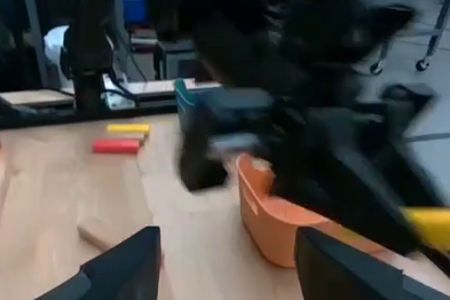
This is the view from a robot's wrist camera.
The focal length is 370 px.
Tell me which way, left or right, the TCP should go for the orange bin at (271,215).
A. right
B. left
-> A.
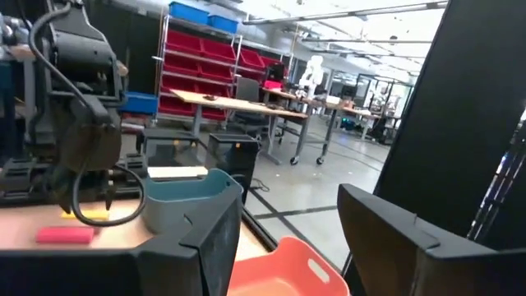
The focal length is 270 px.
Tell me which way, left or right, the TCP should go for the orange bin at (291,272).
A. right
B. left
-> A.
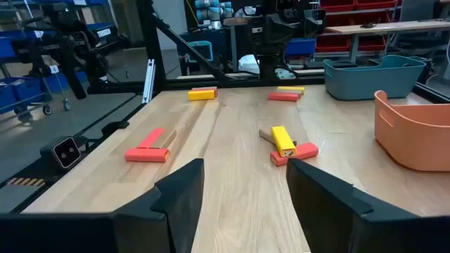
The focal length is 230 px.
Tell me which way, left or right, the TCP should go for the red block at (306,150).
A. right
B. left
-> A.
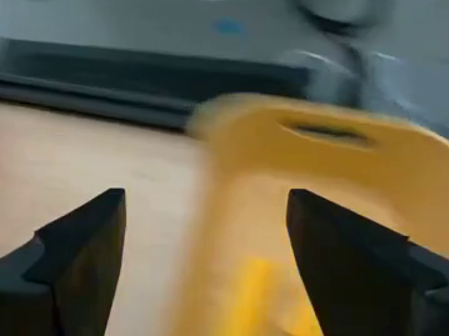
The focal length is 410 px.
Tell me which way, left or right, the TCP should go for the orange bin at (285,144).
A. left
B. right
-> B.
